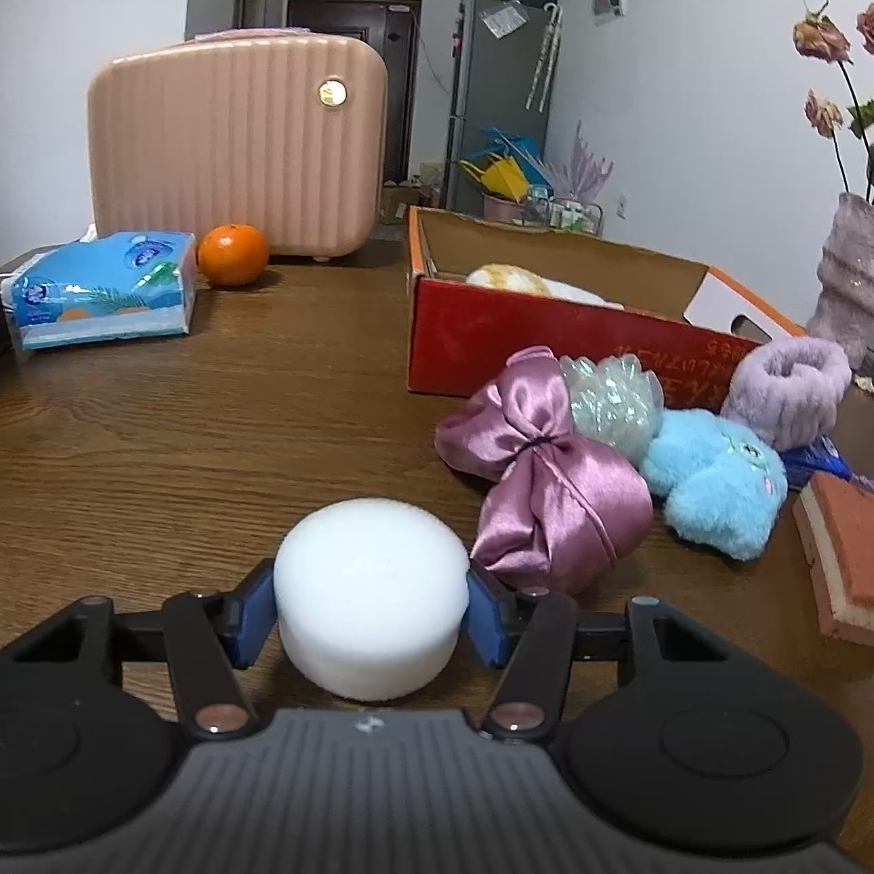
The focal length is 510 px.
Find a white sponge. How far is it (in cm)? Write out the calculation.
Location: (369, 575)
Edge pixels: (276, 600), (467, 600)
Size in the image = 467 - 276 = 191 px
Real size ≈ 5.0 cm
Distance from the camera = focal length · real size / size in the image = 510 · 5.0 / 191 = 13.4 cm
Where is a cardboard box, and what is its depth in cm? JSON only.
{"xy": [463, 330], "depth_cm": 26.2}
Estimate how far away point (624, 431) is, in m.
0.213
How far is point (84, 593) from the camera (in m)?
0.164
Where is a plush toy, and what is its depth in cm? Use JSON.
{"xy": [719, 480], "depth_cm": 19.2}
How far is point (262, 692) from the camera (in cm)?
14.3
